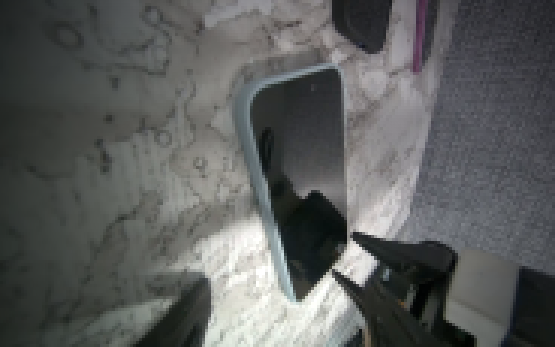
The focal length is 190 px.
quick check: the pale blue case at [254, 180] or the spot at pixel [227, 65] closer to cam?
the spot at pixel [227, 65]
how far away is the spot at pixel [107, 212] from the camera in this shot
2.5 inches
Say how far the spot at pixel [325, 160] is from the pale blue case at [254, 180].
2.2 inches
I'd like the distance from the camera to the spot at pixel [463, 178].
21.7 inches
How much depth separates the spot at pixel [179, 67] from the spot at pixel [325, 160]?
2.6 inches
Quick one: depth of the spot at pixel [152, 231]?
2.9 inches
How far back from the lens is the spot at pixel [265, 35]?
3.6 inches
